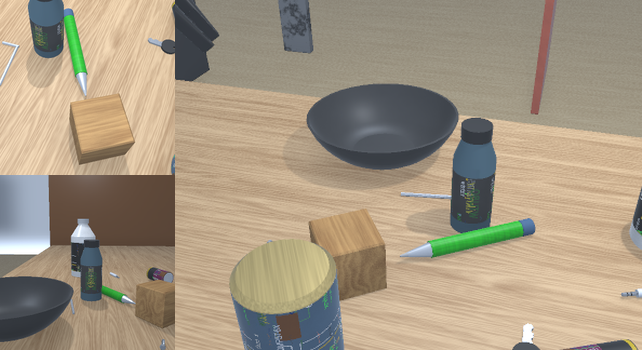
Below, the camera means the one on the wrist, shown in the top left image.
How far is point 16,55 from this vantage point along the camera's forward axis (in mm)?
376

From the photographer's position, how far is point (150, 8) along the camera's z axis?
1.425 ft

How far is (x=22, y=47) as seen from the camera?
383 millimetres

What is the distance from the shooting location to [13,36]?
390mm

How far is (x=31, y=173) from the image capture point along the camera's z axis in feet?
1.017

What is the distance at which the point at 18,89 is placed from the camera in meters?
0.353

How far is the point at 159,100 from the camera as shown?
1.190ft

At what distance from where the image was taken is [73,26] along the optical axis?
0.386 meters

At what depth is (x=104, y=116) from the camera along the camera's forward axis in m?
0.288
